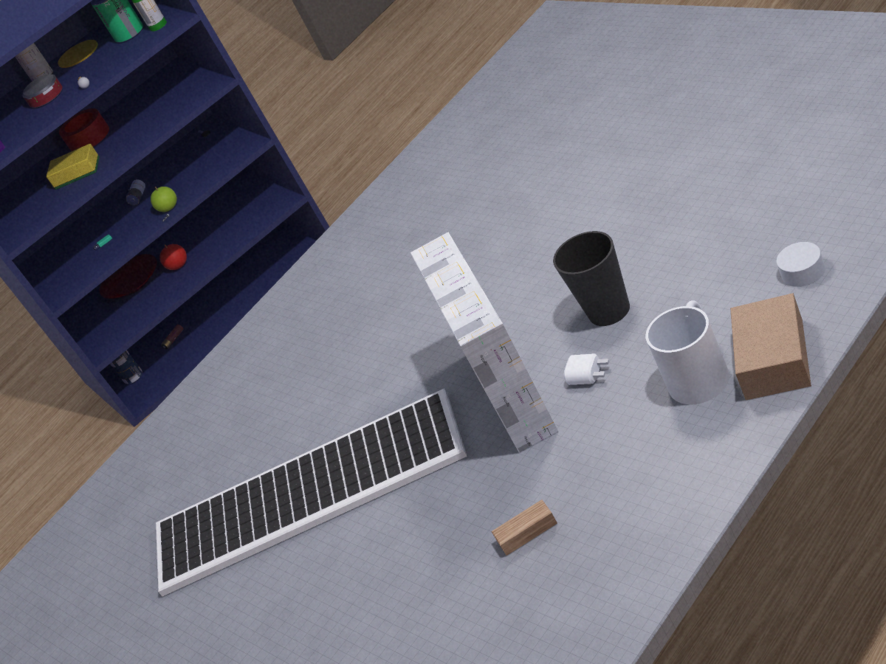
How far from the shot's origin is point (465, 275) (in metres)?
1.725

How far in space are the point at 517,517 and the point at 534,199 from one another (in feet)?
2.118

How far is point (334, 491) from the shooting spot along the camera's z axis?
1.805 m

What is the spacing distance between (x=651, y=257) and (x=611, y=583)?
21.33 inches

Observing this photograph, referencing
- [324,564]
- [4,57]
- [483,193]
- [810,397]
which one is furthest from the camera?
[4,57]

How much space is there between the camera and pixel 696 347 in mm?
1629

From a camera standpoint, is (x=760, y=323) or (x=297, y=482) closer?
(x=760, y=323)

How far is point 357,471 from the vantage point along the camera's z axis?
1814 millimetres

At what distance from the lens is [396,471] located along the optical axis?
1785mm

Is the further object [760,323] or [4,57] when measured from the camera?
[4,57]

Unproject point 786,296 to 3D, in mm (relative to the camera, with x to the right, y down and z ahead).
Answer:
(410, -43, 1685)

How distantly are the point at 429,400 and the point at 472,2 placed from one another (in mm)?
2695

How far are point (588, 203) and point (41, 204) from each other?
1.599 meters

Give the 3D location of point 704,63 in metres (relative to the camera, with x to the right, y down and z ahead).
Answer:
(0.410, -0.420, 2.208)

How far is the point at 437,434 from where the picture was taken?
1.809 meters

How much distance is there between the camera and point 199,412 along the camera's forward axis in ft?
6.817

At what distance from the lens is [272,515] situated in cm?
181.9
